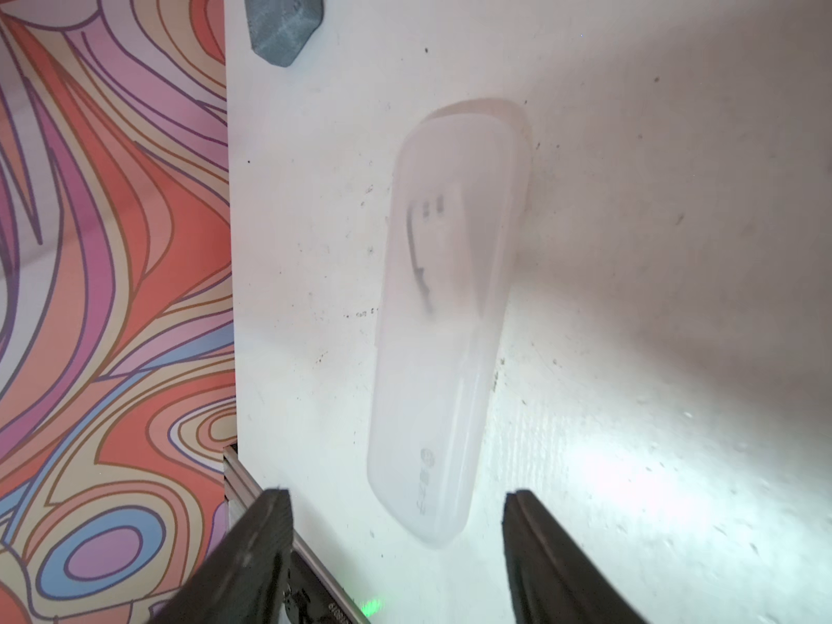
jaw tip to the grey felt eraser block distance - 0.314 metres.
